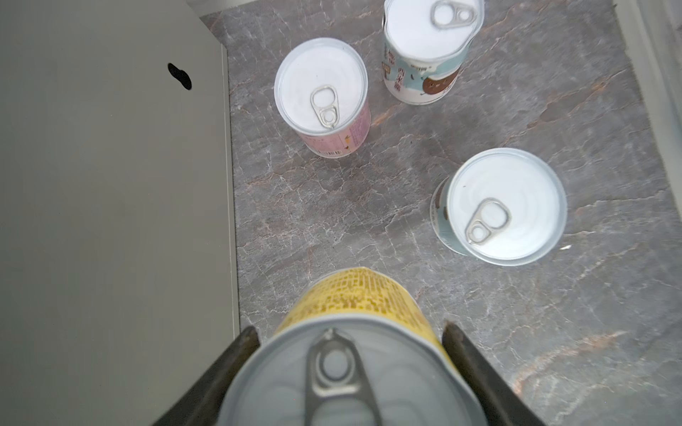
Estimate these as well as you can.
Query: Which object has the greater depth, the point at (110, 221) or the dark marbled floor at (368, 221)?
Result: Probably the dark marbled floor.
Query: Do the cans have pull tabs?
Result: Yes, the cans have pull tabs on their lids.
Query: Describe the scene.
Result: A gripper holds a yellow-sided can above a grey marbled surface with thin, light veins. Three other cans with white lids stand on the surface, and a plain grey panel fills the left side.
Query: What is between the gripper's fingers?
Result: A can with a yellow patterned side is between the gripper's dark fingers.
